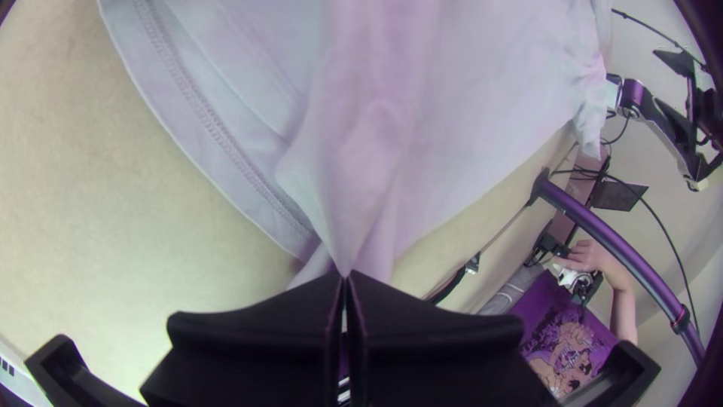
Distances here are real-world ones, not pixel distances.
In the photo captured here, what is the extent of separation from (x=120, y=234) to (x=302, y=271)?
104 millimetres

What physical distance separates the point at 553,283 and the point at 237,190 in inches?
30.51

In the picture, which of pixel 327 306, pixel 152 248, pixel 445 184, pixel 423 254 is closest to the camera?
pixel 327 306

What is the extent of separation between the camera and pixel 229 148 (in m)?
0.094

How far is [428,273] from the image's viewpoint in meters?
0.244

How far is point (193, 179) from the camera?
0.305 ft

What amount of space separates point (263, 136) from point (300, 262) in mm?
80

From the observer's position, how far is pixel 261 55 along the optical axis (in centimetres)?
8.0

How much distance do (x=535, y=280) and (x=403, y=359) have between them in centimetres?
76.0

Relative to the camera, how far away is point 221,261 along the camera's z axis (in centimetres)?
12.2

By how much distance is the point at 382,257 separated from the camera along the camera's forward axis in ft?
0.515

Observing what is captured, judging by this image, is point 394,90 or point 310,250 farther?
point 310,250

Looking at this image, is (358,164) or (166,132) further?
(358,164)

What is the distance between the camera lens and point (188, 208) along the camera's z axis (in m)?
0.098

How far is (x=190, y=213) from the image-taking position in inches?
3.93

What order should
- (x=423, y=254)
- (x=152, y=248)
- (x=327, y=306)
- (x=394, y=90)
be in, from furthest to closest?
(x=423, y=254) → (x=394, y=90) → (x=152, y=248) → (x=327, y=306)

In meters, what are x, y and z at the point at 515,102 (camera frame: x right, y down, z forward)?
(0.143, -0.088, 0.168)

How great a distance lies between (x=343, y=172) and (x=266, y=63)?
0.198ft

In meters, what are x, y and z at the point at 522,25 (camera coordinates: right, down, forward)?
(0.135, -0.138, 0.123)

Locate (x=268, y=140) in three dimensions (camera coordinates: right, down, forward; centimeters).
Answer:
(-3.1, -2.8, 10.1)

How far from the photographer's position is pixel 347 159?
12.1 cm

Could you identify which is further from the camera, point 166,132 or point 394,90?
point 394,90

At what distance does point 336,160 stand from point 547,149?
0.311 metres
